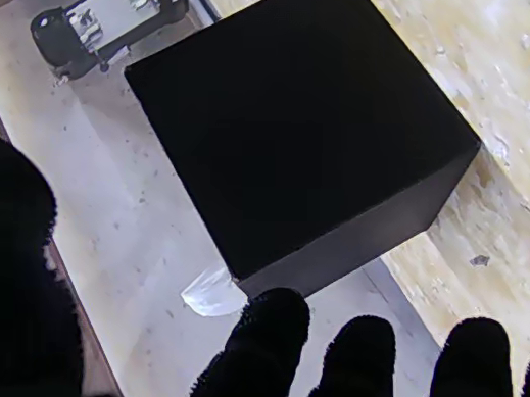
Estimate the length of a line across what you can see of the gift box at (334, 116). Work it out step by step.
Physical span ≈ 14.7 cm
Edge pixels: (188, 197), (425, 68)
Span in the image = √((425 - 188)² + (197 - 68)²) = 270 px
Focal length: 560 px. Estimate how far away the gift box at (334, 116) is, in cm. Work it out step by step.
Depth = focal length × physical span / span in the image = 560 × 14.7 / 270 = 30.5 cm
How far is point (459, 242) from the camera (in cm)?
39.2
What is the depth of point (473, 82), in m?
0.272
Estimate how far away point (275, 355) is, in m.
0.131
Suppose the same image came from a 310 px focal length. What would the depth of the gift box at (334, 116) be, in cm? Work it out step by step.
Depth = focal length × physical span / span in the image = 310 × 14.7 / 270 = 16.9 cm
